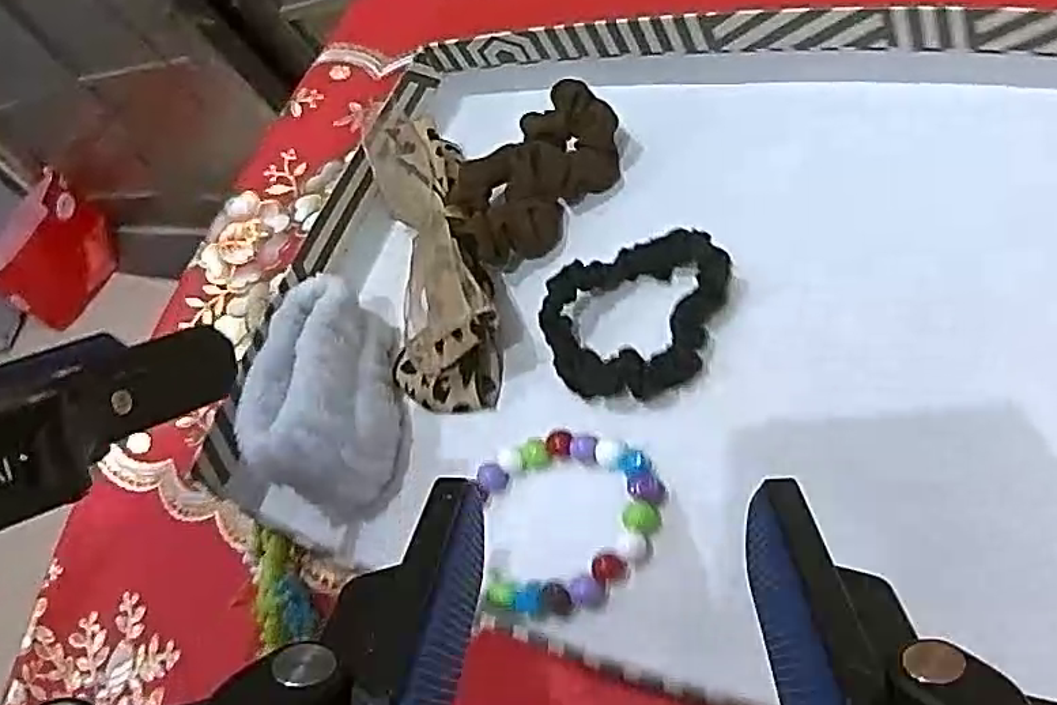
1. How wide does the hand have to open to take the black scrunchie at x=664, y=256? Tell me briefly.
I'd put it at 6.2 cm.
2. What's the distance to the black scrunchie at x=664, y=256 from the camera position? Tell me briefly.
About 28.7 cm.
